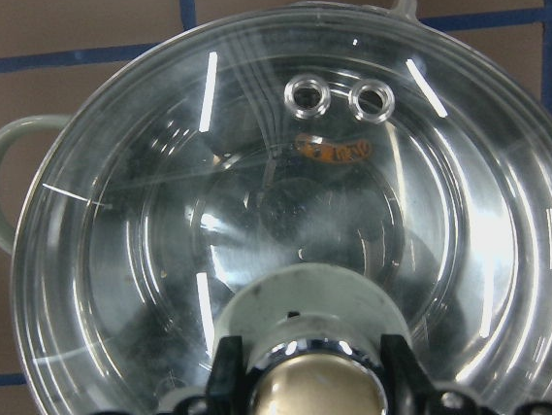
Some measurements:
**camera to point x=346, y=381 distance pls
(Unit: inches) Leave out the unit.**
5.1

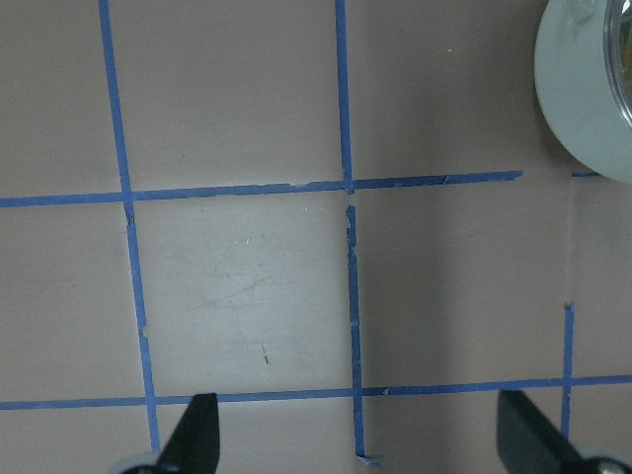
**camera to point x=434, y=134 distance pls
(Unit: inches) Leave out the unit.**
18.7

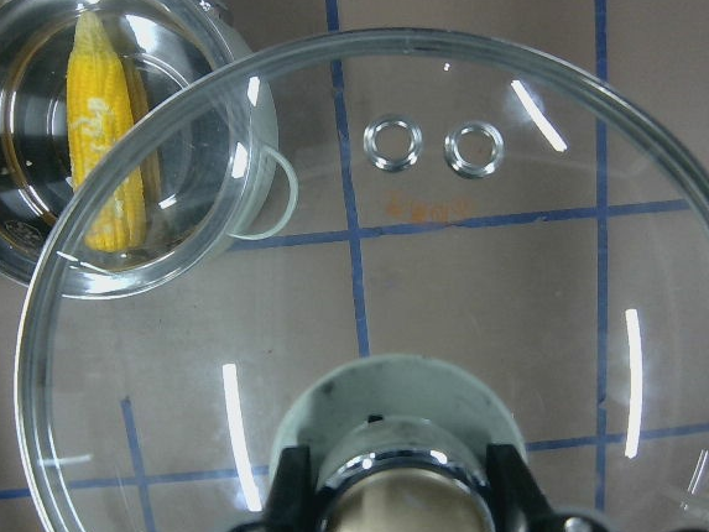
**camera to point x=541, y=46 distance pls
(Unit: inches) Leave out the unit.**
20.1

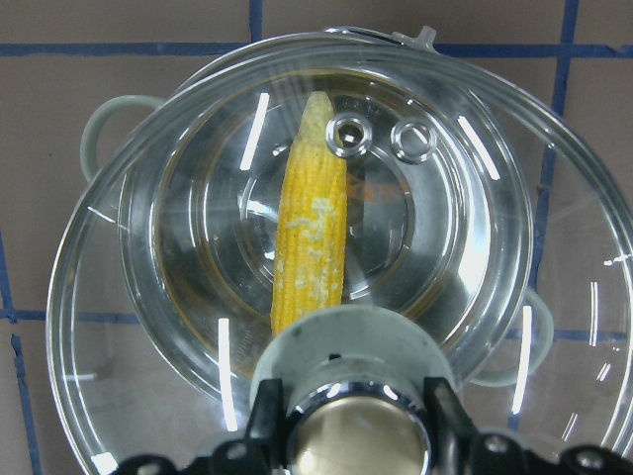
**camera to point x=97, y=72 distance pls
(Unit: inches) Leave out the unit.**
14.6

